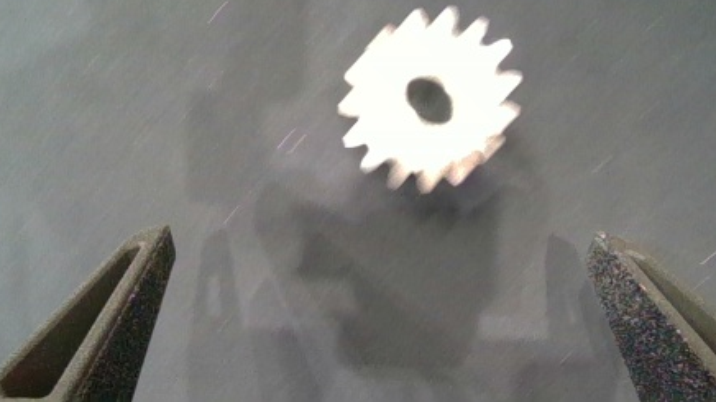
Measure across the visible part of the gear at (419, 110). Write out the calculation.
Actual size ≈ 4.4 cm
Edge pixels: (364, 170), (481, 44)
Size in pixels = √((481 − 364)² + (170 − 44)²) = 172 px
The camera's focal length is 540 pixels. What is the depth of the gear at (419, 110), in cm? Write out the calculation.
Distance = focal length × actual size ÷ size in pixels = 540 × 4.4 ÷ 172 = 13.8 cm
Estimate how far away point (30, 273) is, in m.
0.172
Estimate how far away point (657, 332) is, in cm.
9.6
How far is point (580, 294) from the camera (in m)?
0.166
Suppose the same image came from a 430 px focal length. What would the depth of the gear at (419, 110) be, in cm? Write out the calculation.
Distance = focal length × actual size ÷ size in pixels = 430 × 4.4 ÷ 172 = 11.0 cm
